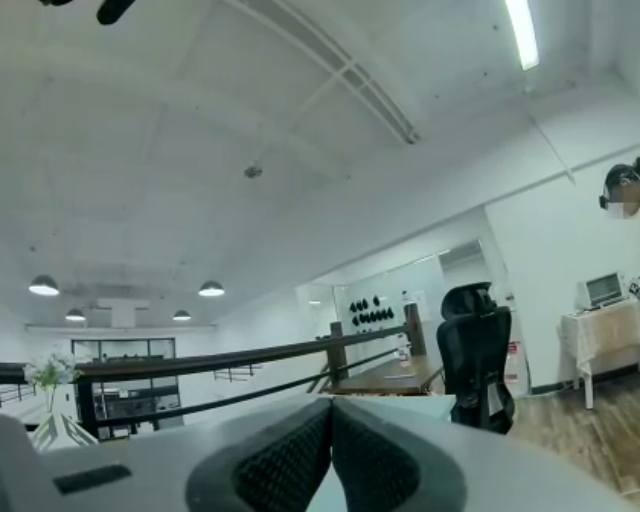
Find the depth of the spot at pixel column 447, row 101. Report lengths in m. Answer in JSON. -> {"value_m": 2.28}
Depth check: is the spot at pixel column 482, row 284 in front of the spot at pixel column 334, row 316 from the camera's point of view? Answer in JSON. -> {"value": true}
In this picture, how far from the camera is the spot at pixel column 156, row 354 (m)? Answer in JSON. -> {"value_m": 5.11}
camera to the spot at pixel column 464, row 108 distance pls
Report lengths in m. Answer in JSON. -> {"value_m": 2.34}
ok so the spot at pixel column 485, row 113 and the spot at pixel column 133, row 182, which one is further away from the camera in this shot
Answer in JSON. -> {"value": "spot at pixel column 133, row 182"}
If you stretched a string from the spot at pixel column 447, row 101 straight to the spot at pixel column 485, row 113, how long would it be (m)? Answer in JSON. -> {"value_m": 0.49}
